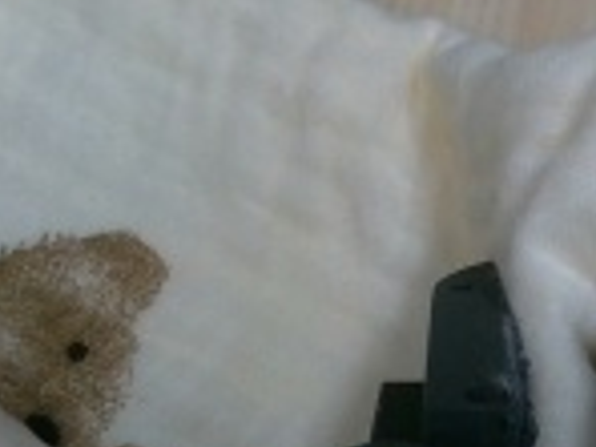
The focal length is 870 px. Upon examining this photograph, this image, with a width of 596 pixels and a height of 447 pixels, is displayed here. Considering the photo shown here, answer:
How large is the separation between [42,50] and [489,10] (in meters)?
0.07

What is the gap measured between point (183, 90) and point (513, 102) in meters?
0.04

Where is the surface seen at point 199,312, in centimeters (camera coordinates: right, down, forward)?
(-1.0, 1.0, 9.7)

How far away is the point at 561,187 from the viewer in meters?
0.09

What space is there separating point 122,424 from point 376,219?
3.4 centimetres

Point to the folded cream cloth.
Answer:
[38,142]

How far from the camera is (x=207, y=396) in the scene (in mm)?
93

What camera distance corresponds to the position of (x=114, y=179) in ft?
0.34

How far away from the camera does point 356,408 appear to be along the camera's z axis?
0.09 metres

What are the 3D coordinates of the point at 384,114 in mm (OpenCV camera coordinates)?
(10, -13, 103)

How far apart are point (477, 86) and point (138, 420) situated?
5.2 cm

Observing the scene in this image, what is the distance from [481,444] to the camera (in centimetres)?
7.1

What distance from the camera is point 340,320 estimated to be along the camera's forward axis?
0.314ft

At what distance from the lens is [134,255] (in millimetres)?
99

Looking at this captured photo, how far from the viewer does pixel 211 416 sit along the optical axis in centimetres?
9.2
